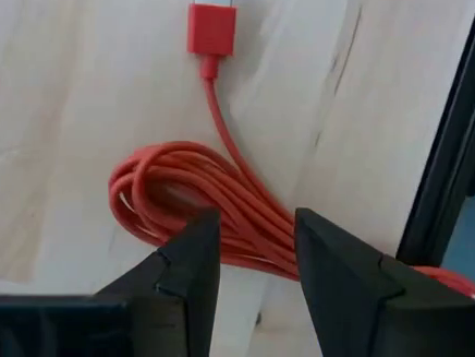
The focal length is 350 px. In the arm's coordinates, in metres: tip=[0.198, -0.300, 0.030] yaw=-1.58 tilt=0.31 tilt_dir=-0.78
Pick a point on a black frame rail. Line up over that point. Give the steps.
Black frame rail: at (466, 128)
Spot straight below the gripper: (241, 211)
Offset right in the image ~ 0.100 m
Offset up in the image ~ 0.029 m
Image right, in the arm's axes = (cos(yaw), sin(yaw)) = (cos(-1.58), sin(-1.58)) = (-0.009, -1.000)
Image up, in the arm's axes = (-sin(yaw), cos(yaw)) = (1.000, -0.009)
Move = offset right * image right + offset up * image up = 0.100 * (-0.009, -1.000) + 0.029 * (1.000, -0.009) = (0.028, -0.100) m
Goal = tip + move = (0.198, -0.300) + (0.028, -0.100) = (0.226, -0.400) m
Distance to move = sqrt(0.028**2 + (-0.100)**2) = 0.104 m
Lined up already (within 0.02 m)? 0.104 >= 0.02, so no
